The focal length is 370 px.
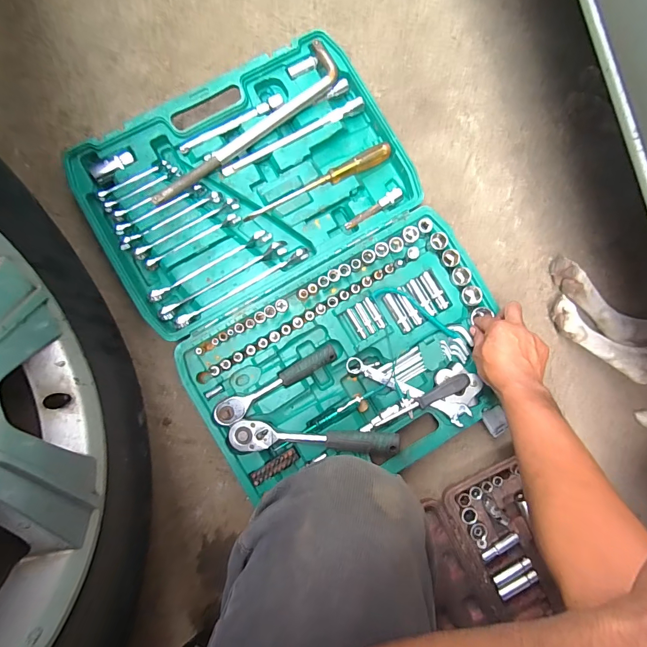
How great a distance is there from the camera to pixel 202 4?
663 millimetres

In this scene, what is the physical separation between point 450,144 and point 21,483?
0.722m

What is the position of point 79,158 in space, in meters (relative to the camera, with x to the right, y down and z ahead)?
(-0.356, -0.242, 0.591)

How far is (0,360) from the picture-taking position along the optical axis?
363 millimetres

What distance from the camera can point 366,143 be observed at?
0.630m

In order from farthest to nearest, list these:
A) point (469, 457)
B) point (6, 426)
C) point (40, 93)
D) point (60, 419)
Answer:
point (40, 93) > point (469, 457) > point (60, 419) > point (6, 426)

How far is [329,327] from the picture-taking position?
56.0cm

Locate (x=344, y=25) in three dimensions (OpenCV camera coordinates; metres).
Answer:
(0.041, -0.505, 0.660)

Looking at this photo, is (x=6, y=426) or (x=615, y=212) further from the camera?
(x=615, y=212)

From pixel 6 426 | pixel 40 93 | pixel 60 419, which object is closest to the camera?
pixel 6 426

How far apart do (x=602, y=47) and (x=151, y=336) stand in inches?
26.21

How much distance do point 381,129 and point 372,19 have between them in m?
0.215

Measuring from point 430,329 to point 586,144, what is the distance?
1.435ft

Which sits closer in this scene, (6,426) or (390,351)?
(6,426)

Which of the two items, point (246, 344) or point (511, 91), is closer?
point (246, 344)

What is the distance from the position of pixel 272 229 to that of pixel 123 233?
221 millimetres

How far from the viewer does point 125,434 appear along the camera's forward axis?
0.496 meters

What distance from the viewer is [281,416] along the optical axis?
55.6 centimetres

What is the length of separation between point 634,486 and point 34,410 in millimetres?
882

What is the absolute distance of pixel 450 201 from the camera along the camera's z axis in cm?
62.5

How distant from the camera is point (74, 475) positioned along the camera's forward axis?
41.1cm

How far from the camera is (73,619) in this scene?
0.341m

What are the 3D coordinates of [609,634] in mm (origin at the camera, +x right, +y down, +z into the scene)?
(138, 149, 161)
